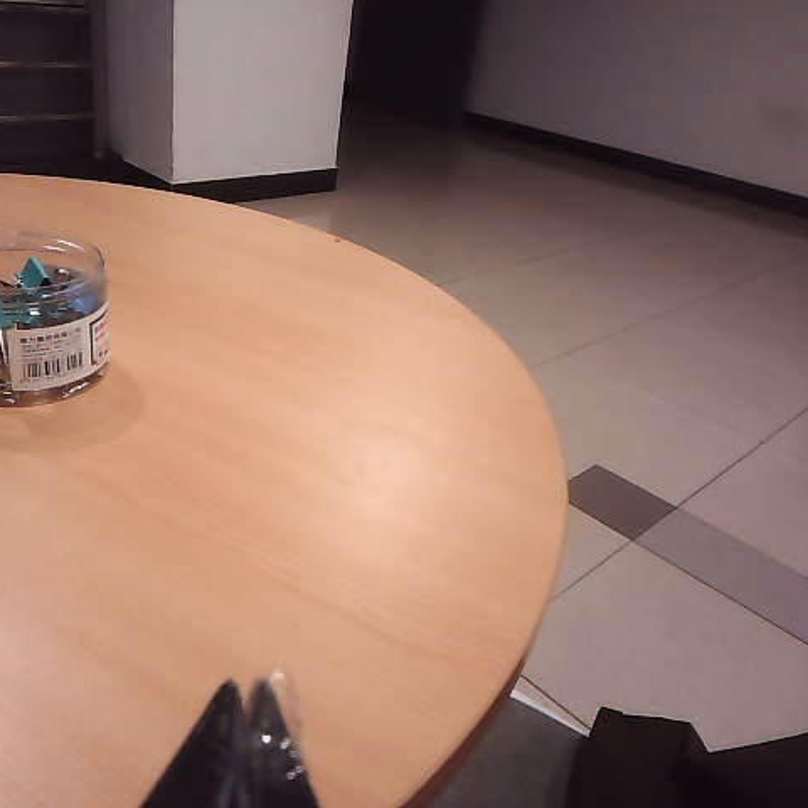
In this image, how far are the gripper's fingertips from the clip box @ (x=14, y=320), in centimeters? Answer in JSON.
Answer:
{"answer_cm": 35.0}
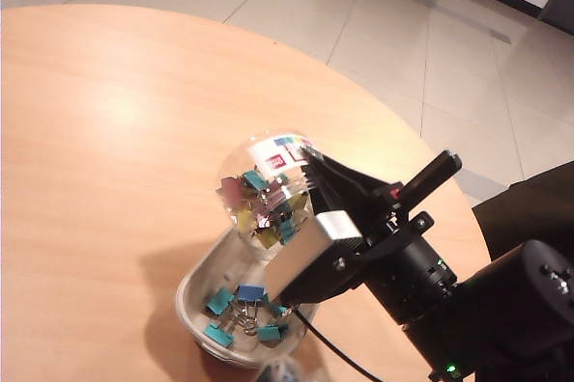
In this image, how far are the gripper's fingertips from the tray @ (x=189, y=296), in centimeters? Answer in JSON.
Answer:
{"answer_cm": 30.9}
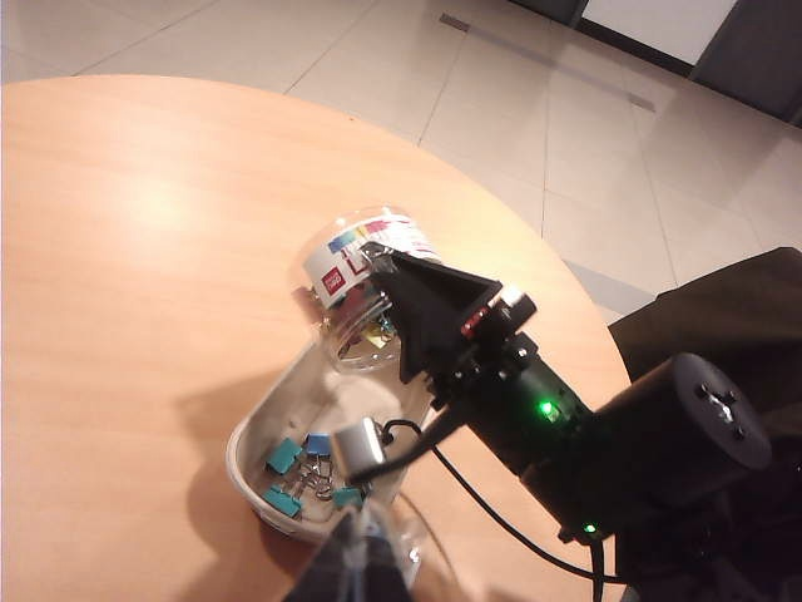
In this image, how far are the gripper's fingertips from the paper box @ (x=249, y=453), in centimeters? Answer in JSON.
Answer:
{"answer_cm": 32.2}
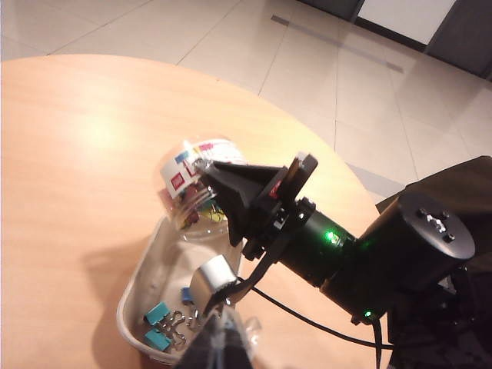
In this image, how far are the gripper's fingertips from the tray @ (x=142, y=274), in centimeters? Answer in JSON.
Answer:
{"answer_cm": 32.5}
